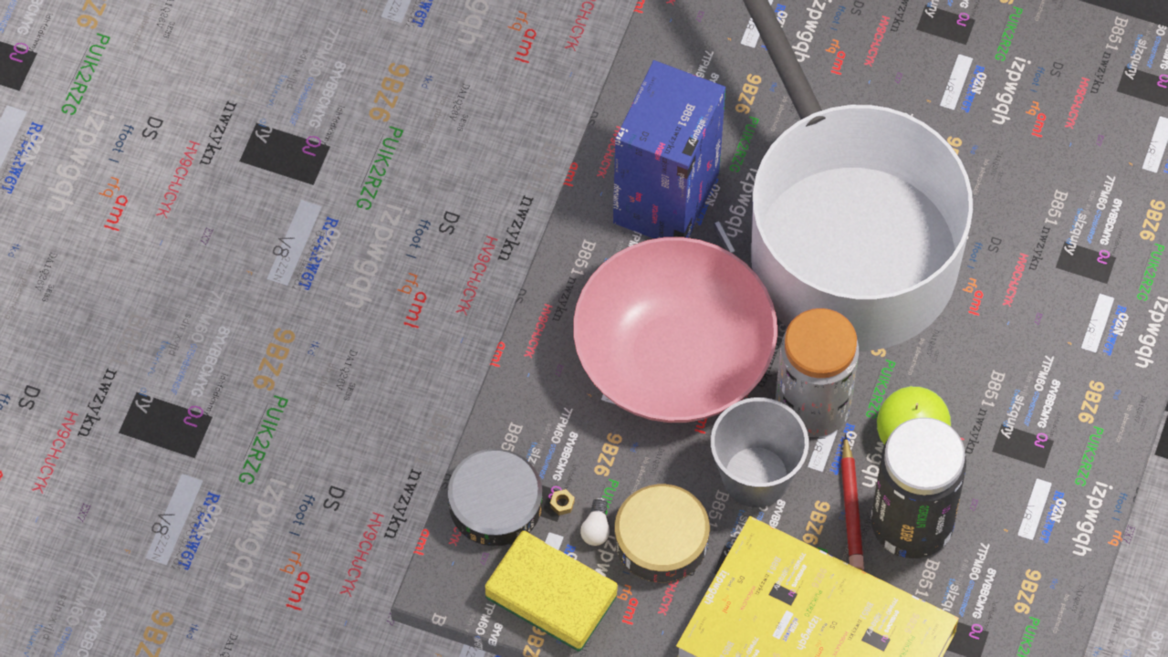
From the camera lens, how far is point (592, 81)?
16.513 ft

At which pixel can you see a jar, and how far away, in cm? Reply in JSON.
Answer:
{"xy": [818, 370], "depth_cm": 383.5}

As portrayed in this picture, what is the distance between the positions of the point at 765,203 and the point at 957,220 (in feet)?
0.590

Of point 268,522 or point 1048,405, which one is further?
point 268,522

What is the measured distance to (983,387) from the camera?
156.75 inches

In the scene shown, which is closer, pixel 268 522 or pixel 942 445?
pixel 942 445

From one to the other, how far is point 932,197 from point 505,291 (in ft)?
3.135

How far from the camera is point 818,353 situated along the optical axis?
12.605 feet

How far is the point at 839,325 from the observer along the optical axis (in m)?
3.854

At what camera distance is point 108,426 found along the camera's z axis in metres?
4.835

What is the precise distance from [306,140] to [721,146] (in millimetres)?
1066

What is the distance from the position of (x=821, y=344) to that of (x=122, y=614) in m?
1.181

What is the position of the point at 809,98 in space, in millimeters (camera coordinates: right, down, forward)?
(208, -212, 3980)

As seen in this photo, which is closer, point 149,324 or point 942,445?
point 942,445

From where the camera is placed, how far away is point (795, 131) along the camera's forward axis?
13.046 feet

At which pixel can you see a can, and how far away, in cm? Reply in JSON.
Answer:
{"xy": [495, 496], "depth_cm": 389.2}

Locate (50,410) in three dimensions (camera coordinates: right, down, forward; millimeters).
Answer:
(-598, 92, 4843)

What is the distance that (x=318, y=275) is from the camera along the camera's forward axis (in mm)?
4920

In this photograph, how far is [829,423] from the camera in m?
3.932
